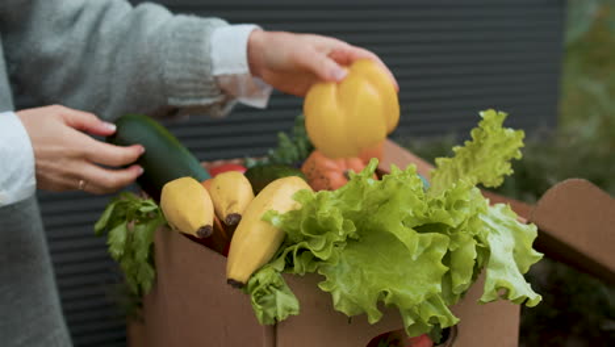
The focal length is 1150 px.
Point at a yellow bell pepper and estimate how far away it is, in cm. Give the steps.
Location: (351, 111)
Edge pixels: (312, 142), (390, 80)
Size in the image = √((390 - 312)² + (142 - 80)²) = 100 px
Actual size ≈ 10.9 cm
Depth = focal length × actual size / size in the image = 1150 × 10.9 / 100 = 125.3 cm
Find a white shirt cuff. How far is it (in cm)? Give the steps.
Location: (237, 66)
Edge pixels: (221, 26), (255, 107)
Size in the image = √((255 - 221)² + (107 - 26)²) = 88 px
Actual size ≈ 9.8 cm
Depth = focal length × actual size / size in the image = 1150 × 9.8 / 88 = 128.1 cm
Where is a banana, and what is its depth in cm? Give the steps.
Location: (260, 231)
Edge pixels: (230, 284), (291, 176)
Size in the image = √((291 - 230)² + (284 - 176)²) = 124 px
Actual size ≈ 10.9 cm
Depth = focal length × actual size / size in the image = 1150 × 10.9 / 124 = 101.1 cm
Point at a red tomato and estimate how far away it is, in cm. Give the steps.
Location: (225, 168)
Edge pixels: (209, 170), (245, 167)
Size in the image = √((245 - 209)² + (170 - 167)²) = 36 px
Actual size ≈ 4.2 cm
Depth = focal length × actual size / size in the image = 1150 × 4.2 / 36 = 134.2 cm
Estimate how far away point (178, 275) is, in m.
1.126
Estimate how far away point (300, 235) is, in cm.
102.1
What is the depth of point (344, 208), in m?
1.019
